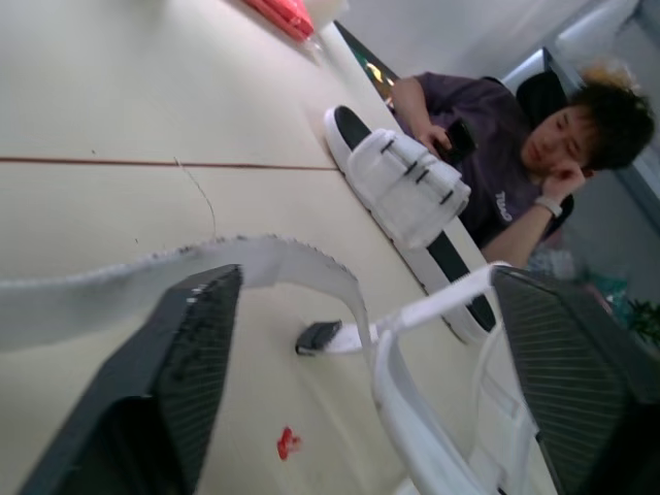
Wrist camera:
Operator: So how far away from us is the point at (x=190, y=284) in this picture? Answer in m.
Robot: 0.081 meters.
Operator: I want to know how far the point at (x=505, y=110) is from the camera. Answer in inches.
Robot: 38.5 inches.
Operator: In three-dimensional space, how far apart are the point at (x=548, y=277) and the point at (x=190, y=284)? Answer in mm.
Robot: 74 millimeters.
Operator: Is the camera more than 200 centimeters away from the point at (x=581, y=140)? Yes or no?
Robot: No.
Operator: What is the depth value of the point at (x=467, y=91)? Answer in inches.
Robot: 39.4 inches.
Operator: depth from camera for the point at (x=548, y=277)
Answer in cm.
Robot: 8.5 centimeters.
